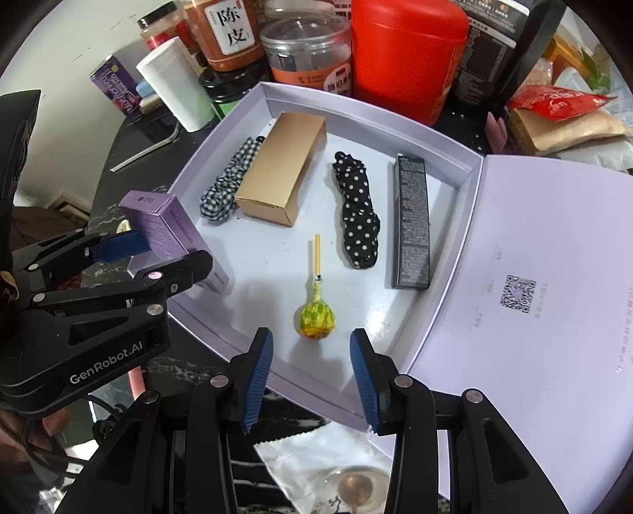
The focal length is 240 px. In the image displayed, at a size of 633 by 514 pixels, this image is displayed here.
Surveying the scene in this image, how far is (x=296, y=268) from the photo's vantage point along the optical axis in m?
0.20

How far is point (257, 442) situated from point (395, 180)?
268mm

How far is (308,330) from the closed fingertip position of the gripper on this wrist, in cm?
4.1

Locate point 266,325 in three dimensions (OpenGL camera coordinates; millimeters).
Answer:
(-38, -47, -196)

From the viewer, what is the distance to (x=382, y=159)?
0.21 m

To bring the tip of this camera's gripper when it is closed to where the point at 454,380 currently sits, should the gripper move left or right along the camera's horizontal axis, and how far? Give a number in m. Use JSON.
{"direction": "right", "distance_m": 0.073}

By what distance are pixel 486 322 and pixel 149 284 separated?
0.539 ft

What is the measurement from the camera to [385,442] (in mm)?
108

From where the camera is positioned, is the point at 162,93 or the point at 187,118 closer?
the point at 162,93

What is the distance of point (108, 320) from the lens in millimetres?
63

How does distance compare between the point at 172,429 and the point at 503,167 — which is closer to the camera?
the point at 172,429

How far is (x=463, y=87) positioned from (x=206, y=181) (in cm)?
29.5

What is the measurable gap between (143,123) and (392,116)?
0.39 m

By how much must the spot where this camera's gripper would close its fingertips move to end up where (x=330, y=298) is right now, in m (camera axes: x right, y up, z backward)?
(0.014, 0.013, -0.064)

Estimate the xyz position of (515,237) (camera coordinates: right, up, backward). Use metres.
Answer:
(0.121, 0.019, -0.106)

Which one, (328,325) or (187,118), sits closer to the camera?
(328,325)

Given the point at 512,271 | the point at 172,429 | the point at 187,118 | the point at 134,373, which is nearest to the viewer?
the point at 172,429

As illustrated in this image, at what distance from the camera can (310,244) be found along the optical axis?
20.4 cm

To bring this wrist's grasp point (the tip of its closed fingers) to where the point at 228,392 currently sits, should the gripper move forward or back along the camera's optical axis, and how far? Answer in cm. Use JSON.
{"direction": "back", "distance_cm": 5.7}

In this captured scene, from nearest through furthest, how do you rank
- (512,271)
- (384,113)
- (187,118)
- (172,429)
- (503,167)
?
1. (172,429)
2. (512,271)
3. (503,167)
4. (384,113)
5. (187,118)

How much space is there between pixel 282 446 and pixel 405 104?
12.96 inches

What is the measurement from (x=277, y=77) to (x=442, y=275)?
22.6cm

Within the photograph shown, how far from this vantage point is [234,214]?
0.713ft

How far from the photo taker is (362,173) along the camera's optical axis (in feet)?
0.60

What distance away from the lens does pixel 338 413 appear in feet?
0.44

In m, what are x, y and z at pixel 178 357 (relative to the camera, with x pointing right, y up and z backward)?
(-0.130, -0.086, -0.202)

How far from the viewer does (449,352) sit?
0.11 meters
